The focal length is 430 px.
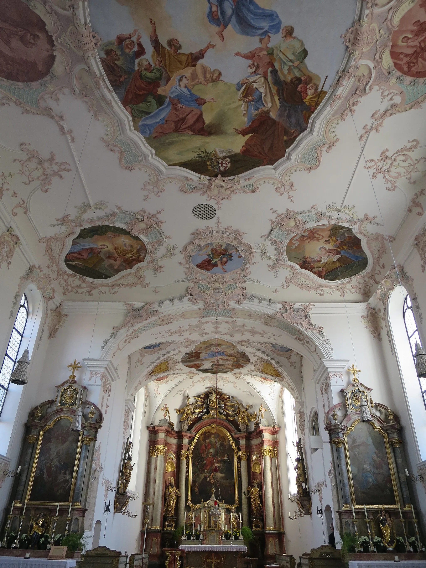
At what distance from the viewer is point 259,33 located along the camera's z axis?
7.76m

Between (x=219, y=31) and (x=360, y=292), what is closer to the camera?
(x=219, y=31)

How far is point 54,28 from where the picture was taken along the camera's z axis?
754cm

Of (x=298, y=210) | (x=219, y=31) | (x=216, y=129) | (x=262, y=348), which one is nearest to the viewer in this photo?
(x=219, y=31)

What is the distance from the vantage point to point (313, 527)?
52.5 ft

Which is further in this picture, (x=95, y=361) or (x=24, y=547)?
(x=95, y=361)

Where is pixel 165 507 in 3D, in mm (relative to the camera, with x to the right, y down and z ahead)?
(-2403, 11416, 22047)

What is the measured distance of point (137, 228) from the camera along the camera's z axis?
11.8 metres

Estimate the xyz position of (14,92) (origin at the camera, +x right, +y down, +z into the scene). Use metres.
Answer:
(-3.90, -3.76, 8.47)

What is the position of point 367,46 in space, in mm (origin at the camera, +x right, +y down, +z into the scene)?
(2814, -4321, 7855)

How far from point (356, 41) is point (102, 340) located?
10.8 m

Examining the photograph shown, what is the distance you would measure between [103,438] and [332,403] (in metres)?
7.39

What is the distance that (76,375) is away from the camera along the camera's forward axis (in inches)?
531

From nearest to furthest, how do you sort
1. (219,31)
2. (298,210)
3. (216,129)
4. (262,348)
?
(219,31) < (216,129) < (298,210) < (262,348)

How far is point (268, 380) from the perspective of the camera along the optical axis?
2292 centimetres

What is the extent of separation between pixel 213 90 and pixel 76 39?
8.76 ft

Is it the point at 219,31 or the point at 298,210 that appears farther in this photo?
the point at 298,210

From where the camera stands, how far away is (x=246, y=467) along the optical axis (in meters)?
23.5

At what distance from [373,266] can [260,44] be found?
7.34 meters

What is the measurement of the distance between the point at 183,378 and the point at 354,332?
12388 millimetres

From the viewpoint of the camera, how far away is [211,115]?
30.0ft

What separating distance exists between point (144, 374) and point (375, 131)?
1292cm

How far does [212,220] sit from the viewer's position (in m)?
11.7
